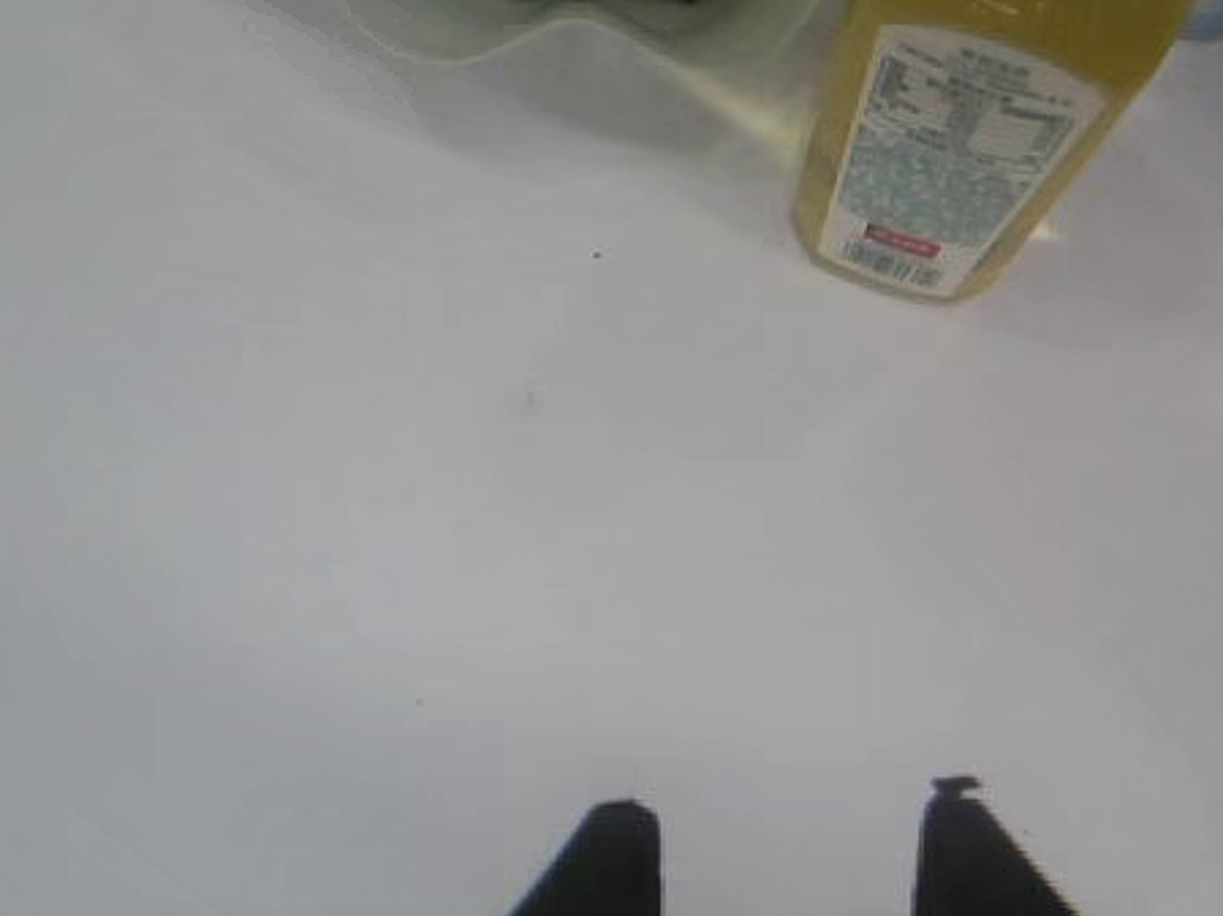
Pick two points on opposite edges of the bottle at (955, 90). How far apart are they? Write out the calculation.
Physical size ~ 5.6 cm
Opposite edges: (829, 58), (1110, 131)
Size in the image = sqrt((1110 - 829)**2 + (131 - 58)**2) = 290 px
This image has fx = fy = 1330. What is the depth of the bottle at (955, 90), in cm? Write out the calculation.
Distance = focal length * physical size / size in the image = 1330 * 5.6 / 290 = 25.7 cm
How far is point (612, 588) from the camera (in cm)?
33.7
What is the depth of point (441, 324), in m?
0.341
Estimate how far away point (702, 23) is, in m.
0.347
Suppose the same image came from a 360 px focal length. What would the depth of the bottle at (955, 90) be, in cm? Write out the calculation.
Distance = focal length * physical size / size in the image = 360 * 5.6 / 290 = 7.0 cm
